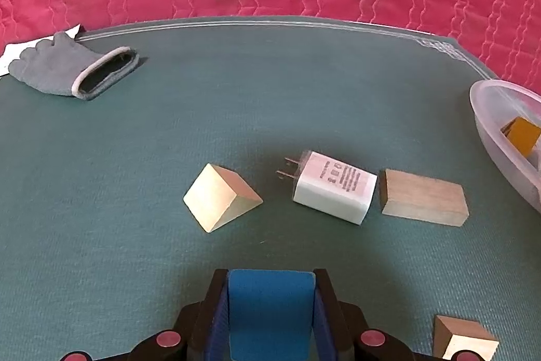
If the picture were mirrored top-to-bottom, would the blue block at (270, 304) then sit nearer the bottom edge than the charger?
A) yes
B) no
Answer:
B
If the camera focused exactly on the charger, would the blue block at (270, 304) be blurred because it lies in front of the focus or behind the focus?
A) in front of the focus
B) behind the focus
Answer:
A
